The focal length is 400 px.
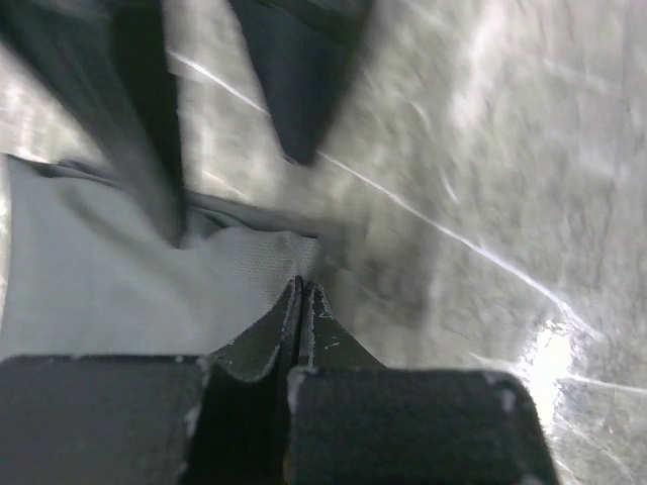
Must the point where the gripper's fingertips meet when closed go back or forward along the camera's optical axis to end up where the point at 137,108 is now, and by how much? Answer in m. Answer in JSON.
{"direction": "back", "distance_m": 0.063}

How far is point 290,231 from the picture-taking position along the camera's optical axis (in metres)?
0.19

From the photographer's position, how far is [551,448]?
0.16 metres

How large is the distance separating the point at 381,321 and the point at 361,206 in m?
0.05

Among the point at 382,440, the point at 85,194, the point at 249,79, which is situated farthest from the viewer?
the point at 85,194

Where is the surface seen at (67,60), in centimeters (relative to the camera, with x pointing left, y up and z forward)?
(6.2, 4.5, 9.5)

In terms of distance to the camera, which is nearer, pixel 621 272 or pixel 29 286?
pixel 621 272

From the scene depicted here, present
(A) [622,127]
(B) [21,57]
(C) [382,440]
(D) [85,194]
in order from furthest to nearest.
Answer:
(D) [85,194], (A) [622,127], (B) [21,57], (C) [382,440]

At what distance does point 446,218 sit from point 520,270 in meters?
0.04

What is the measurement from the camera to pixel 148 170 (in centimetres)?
10.8

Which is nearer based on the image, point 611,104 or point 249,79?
point 611,104

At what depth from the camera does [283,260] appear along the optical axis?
0.620 feet

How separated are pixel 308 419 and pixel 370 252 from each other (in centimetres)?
14.9

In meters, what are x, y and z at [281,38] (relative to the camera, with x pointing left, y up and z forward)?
(0.016, 0.082, 0.156)

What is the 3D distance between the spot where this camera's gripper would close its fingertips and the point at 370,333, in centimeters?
4.6

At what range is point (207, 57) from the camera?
0.20 metres

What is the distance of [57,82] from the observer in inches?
4.14

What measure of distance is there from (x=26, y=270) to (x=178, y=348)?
11.6 centimetres

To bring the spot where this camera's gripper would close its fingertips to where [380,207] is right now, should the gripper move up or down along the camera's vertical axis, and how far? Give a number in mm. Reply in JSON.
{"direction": "up", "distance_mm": 34}

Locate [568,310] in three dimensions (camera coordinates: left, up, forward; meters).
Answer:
(-0.096, -0.026, 0.153)

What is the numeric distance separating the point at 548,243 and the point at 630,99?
6.0 centimetres

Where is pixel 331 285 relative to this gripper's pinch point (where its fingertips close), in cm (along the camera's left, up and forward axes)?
(-1.0, -0.1, 3.5)

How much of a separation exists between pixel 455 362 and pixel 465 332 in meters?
0.01

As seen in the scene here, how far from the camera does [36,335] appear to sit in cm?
24.1

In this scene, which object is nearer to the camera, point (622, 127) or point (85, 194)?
point (622, 127)

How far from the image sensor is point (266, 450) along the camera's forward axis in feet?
0.20

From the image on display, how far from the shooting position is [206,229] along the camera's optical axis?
0.20 m
